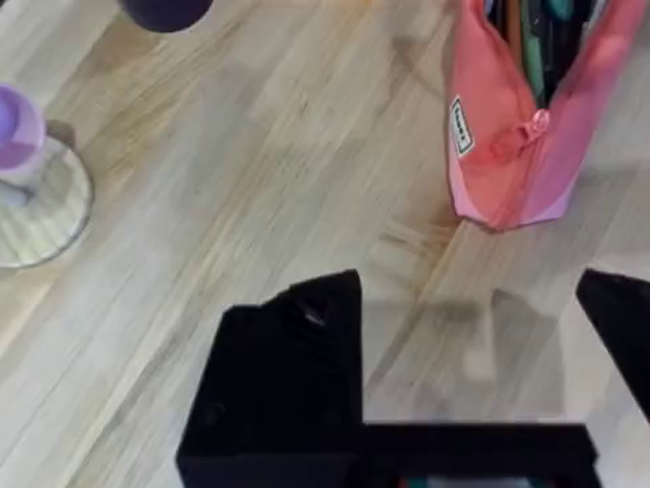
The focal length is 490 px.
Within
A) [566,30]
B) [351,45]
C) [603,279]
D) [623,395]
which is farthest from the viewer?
[351,45]

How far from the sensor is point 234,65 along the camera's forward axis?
39.2 centimetres

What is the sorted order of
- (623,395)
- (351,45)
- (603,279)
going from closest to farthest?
(603,279) < (623,395) < (351,45)

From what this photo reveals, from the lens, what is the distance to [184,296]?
1.178ft

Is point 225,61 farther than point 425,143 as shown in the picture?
Yes

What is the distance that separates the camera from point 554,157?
0.280m

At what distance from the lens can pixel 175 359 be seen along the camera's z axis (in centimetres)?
35.0

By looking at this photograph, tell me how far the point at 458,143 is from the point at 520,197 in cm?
6.3

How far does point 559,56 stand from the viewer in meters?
0.332

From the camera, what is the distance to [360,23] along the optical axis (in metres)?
0.389

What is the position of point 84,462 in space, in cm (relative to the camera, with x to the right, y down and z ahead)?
(-16.1, 14.7, 34.1)

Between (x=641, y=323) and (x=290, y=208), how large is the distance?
9.60 inches

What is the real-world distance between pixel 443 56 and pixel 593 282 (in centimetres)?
24.3

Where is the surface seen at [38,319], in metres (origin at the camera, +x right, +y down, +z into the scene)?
(-0.203, 0.054, 0.366)

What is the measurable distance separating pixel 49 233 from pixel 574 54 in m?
0.394

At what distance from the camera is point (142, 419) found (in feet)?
1.128

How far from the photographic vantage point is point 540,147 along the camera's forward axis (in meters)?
0.266

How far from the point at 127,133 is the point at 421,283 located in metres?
0.250

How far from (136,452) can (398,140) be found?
28.5 cm

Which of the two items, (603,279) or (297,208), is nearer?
(603,279)

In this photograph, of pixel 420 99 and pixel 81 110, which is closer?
pixel 420 99

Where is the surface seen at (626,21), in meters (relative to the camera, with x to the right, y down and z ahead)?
(0.178, -0.132, 0.281)

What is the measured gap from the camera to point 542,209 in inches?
12.30
